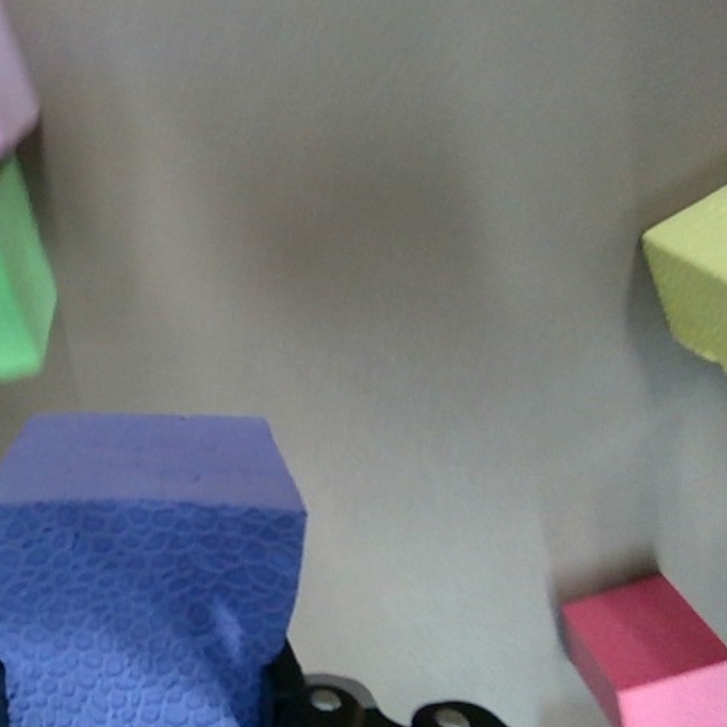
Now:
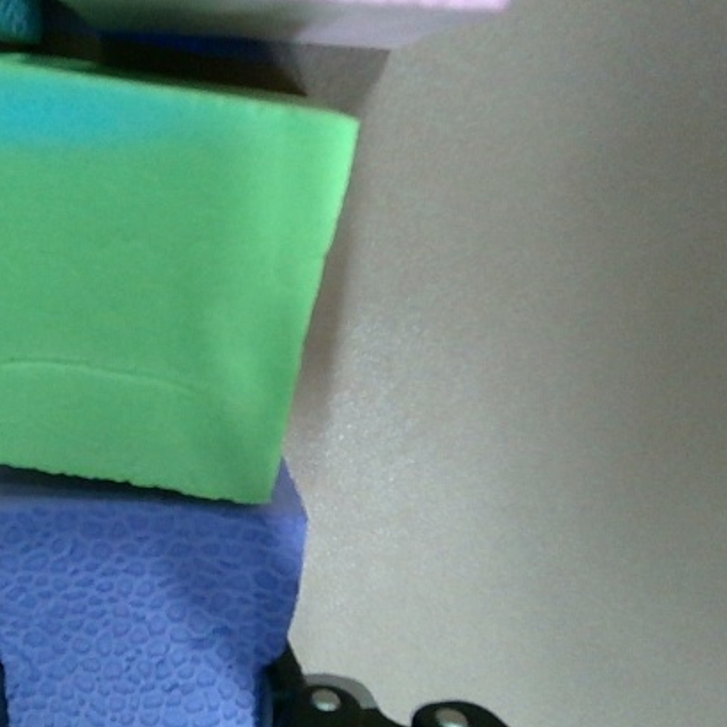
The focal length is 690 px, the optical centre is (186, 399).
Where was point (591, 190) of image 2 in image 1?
[180, 133]
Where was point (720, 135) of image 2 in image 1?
[229, 80]
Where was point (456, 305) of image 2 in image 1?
[145, 220]
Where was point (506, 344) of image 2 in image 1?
[184, 229]
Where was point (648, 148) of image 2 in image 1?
[196, 101]
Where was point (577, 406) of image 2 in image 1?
[243, 246]
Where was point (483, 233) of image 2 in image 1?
[137, 178]
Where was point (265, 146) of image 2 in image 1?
out of view
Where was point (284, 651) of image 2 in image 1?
on the gripper
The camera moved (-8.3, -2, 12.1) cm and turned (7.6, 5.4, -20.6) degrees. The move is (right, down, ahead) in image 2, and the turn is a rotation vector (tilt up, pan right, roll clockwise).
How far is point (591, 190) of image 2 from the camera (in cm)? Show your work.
Same point in image 1: (180, 133)
Lens distortion: small
Corrected for the turn = (180, 133) rotated by (-7.6, -5.4, 20.6) degrees = (192, 235)
Parallax in x = 192 - 591 = -399 px
Pixels from centre = 192 - 186 = 6 px
Depth = (focal length · move right - pixels from centre · move ahead) / parallax = (690 · (-8.3) - 6 · 12.1) / (-399) = (-5727 - 72.6) / (-399) = -5799.6 / (-399) = 14.5 cm
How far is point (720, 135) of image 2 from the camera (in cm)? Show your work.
Same point in image 1: (229, 80)
Lens distortion: small
Corrected for the turn = (229, 80) rotated by (-7.6, -5.4, 20.6) degrees = (252, 207)
Parallax in x = 252 - 720 = -468 px
Pixels from centre = 252 - 186 = 66 px
Depth = (focal length · move right - pixels from centre · move ahead) / parallax = (690 · (-8.3) - 66 · 12.1) / (-468) = (-5727 - 798.6) / (-468) = -6525.6 / (-468) = 13.9 cm
